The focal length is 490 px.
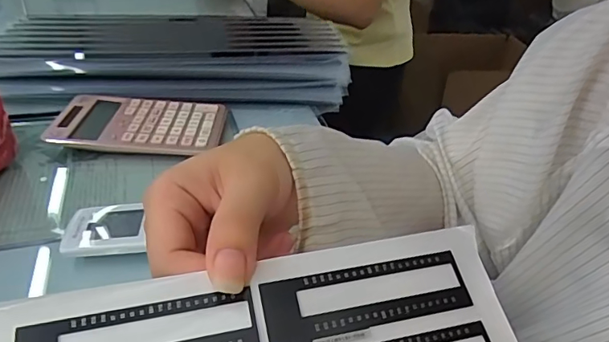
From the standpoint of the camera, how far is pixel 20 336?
0.594 ft

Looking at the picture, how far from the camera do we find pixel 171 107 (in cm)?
56.5

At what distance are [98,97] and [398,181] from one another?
402mm

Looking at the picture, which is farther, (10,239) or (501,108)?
(10,239)

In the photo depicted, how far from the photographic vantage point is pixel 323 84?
61.7cm

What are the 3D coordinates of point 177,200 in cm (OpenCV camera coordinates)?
(-5.8, 1.3, 22.5)

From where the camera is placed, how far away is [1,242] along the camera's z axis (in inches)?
15.84

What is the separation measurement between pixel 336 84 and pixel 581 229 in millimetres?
390

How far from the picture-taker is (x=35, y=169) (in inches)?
19.83

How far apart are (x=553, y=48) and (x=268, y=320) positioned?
232mm

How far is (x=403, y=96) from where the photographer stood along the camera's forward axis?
1.392 meters

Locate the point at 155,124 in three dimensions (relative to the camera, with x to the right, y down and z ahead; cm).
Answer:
(-16.1, -5.0, 53.0)

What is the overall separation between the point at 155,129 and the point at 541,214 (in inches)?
14.96

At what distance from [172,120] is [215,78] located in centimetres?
9.2

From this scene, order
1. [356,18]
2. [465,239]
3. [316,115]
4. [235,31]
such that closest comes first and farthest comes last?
[465,239], [316,115], [235,31], [356,18]

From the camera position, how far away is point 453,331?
0.653 ft

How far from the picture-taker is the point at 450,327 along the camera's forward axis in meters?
0.200

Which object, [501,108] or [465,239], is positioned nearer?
[465,239]

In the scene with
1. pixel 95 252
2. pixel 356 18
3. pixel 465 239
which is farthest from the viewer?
pixel 356 18

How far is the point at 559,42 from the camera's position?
0.954ft

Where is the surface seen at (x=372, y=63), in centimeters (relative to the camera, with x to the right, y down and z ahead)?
(14.9, -23.5, 107.7)

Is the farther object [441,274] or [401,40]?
[401,40]

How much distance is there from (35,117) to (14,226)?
0.197m
